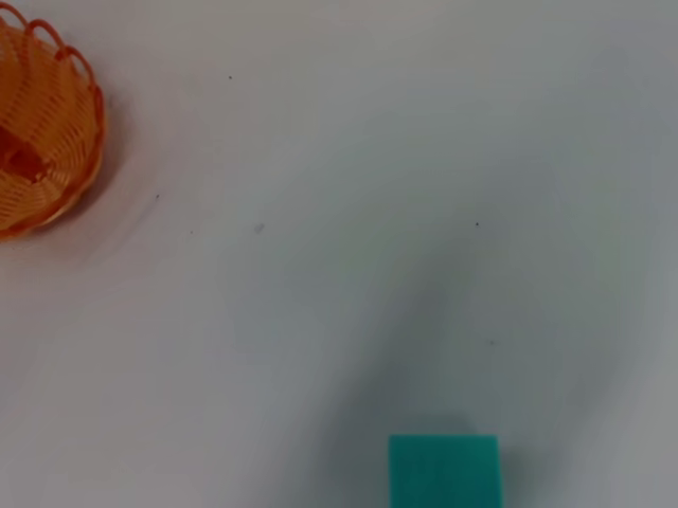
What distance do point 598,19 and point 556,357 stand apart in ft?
0.557

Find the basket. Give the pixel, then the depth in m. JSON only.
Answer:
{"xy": [42, 127], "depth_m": 0.300}

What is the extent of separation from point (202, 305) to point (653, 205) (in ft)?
0.709

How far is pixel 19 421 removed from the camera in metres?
0.302

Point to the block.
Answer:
[444,470]

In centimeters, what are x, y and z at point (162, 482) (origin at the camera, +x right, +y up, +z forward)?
(-7.0, -10.4, 29.4)

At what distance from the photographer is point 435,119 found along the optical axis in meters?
0.324

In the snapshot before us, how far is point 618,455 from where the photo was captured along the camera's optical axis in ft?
0.951

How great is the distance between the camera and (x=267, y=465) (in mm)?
294

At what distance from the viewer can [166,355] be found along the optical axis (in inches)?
12.01

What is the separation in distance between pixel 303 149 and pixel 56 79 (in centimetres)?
11.8

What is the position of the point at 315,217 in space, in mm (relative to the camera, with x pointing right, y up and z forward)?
(-3, 15, 316)

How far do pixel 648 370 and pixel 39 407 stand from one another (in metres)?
0.275

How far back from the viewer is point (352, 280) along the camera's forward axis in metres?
0.309

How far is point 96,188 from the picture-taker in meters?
0.322

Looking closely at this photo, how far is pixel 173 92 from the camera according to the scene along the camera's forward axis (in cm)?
33.1
